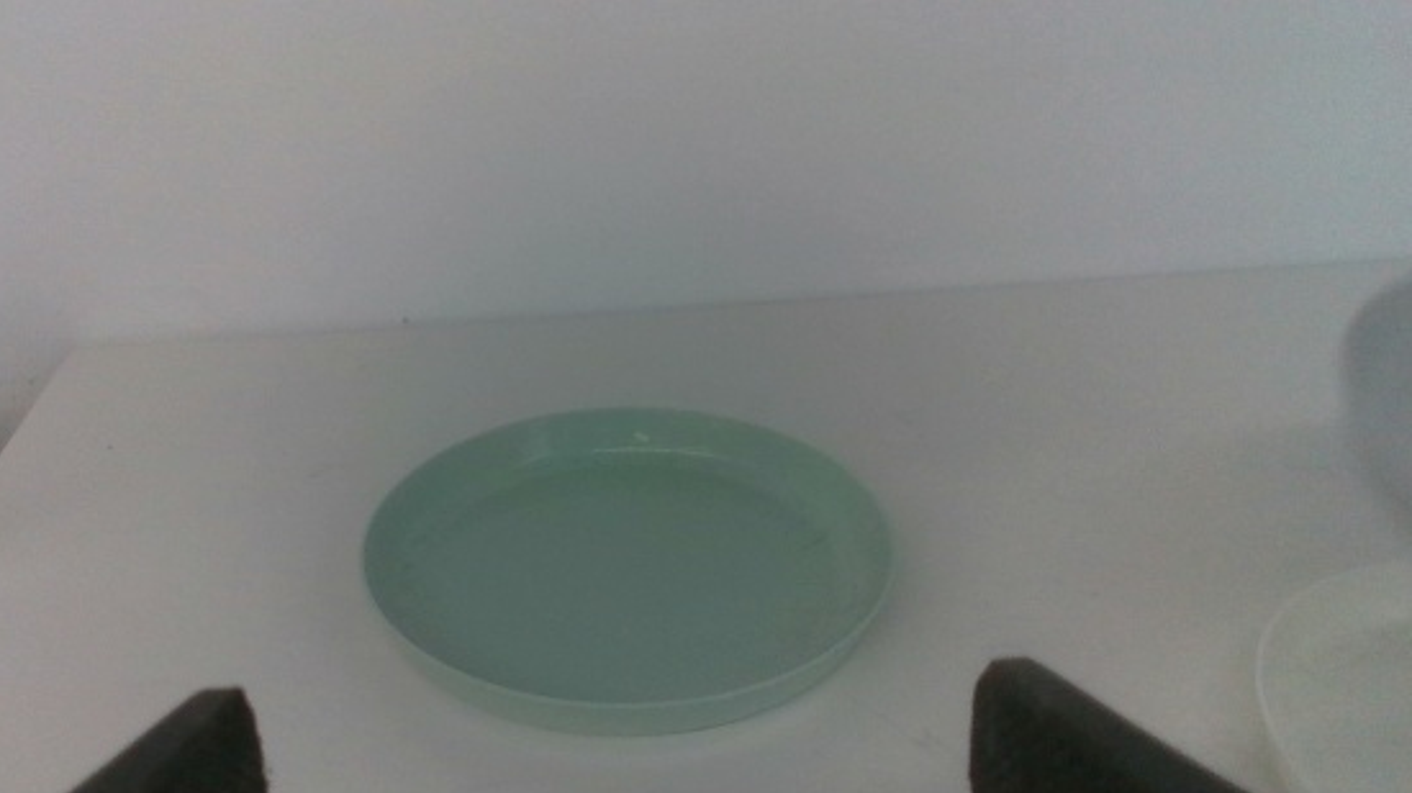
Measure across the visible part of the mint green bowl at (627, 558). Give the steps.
Real span ≈ 18.1 cm
Edge pixels: (365, 571), (889, 571)
Span in the image = 889 - 365 = 524 px
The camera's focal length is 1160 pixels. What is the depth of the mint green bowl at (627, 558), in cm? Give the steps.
Distance from the camera = focal length × real span / span in the image = 1160 × 18.1 / 524 = 40.1 cm
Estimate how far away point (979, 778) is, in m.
0.115
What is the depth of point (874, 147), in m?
0.601
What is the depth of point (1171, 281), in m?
0.653
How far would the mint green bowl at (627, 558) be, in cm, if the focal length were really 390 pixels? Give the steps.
Distance from the camera = focal length × real span / span in the image = 390 × 18.1 / 524 = 13.5 cm
